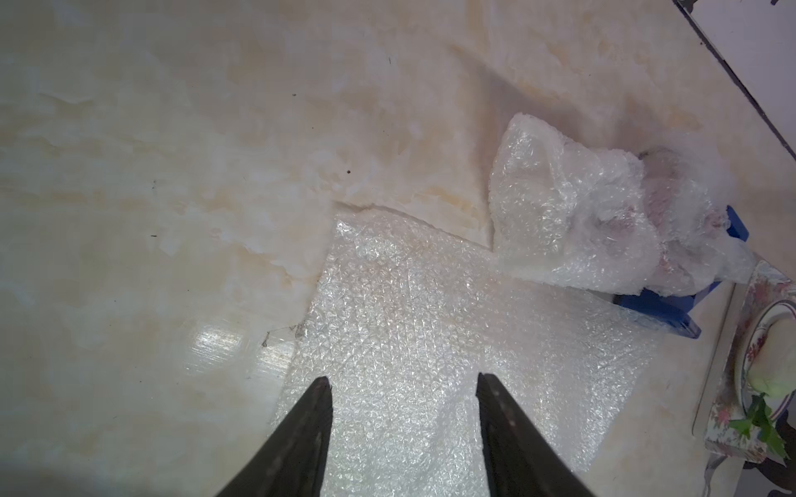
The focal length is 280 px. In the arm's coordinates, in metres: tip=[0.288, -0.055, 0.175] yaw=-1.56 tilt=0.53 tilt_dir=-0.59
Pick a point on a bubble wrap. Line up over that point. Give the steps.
Bubble wrap: pixel (576, 235)
Going straight down, the gripper lands at: (342, 295)
Gap right in the image ≈ 0.174 m
Gap up in the image ≈ 0.051 m
Image right, in the arm's axes = (cos(yaw), sin(yaw)) = (cos(-1.56), sin(-1.56)) = (0.011, -1.000)
Image up, in the arm's axes = (-sin(yaw), cos(yaw)) = (1.000, 0.011)
Move = gap right × image right + gap up × image up = 0.174 × (0.011, -1.000) + 0.051 × (1.000, 0.011) = (0.053, -0.173) m
Goal = tip + move = (0.288, -0.055) + (0.053, -0.173) = (0.341, -0.228) m
Length of the move = √(0.053² + (-0.173)²) = 0.181 m
Lined up before moving (within 0.02 m)? 0.181 ≥ 0.02, so no
